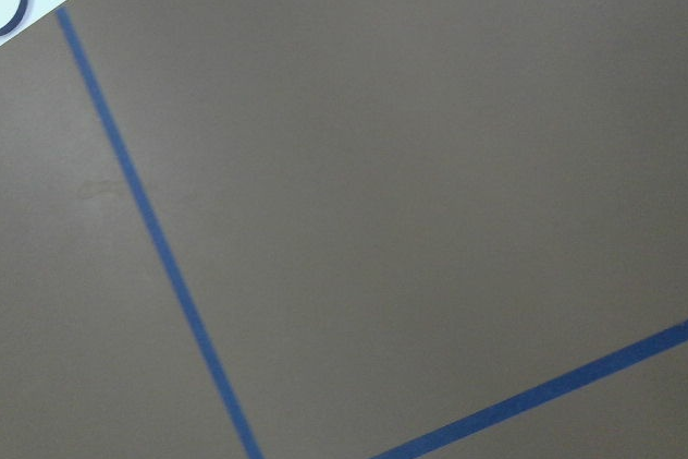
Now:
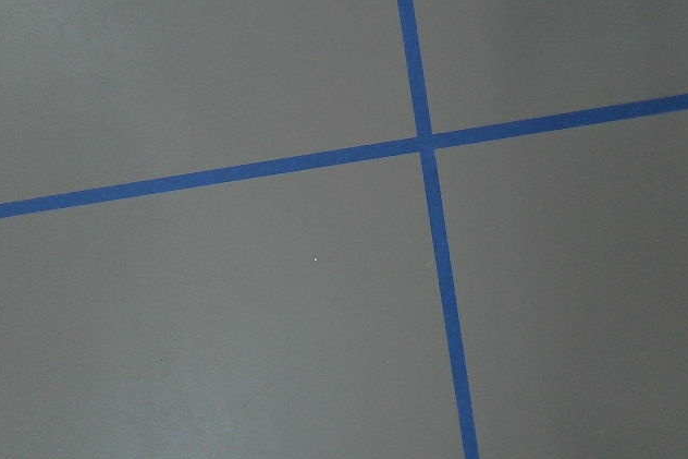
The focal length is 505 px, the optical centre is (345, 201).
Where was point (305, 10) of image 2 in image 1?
[129, 396]
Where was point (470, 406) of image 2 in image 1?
out of view
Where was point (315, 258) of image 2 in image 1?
out of view
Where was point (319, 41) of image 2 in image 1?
[147, 423]
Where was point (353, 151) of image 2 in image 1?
out of view
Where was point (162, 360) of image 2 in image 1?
out of view
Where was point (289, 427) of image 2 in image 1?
out of view
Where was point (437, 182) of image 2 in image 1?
out of view
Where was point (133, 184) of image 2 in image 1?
out of view
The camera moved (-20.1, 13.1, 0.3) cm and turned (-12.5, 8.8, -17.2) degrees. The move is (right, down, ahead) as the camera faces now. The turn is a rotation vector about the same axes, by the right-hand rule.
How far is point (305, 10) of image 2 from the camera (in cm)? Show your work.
In image 1: (129, 396)
Lens distortion: small
Corrected for the turn = (129, 396) rotated by (12.5, -8.8, 17.2) degrees = (8, 205)
Parallax in x = 8 - 305 = -297 px
Pixels from centre = 8 - 345 = -337 px
Depth = (focal length * move right - pixels from centre * move ahead) / parallax = (505 * (-20.1) - (-337) * 0.3) / (-297) = (-10150.5 - (-101.1)) / (-297) = -10049.4 / (-297) = 33.8 cm
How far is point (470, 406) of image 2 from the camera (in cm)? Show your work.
In image 1: out of view, so can't triangulate
Depth ~ 35.5 cm
